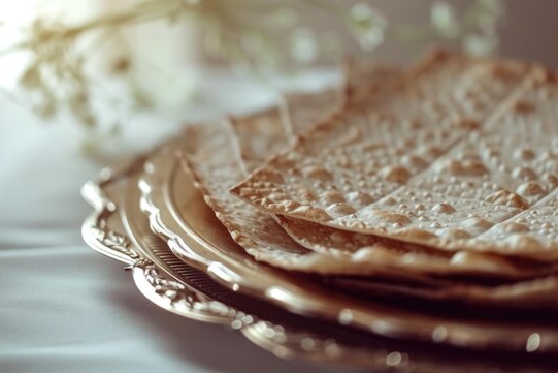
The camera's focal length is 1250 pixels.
1. Quick one: depth of the matzah @ (382, 138)?
58.9 centimeters
2. Does the point at (530, 70) appear deeper in the image than the point at (63, 284)?
yes
3. If I drew a straight line from the point at (321, 99) to the matzah @ (382, 138), how long would it be?
7.6 centimeters
4. depth of the point at (321, 99)
65.5 centimeters
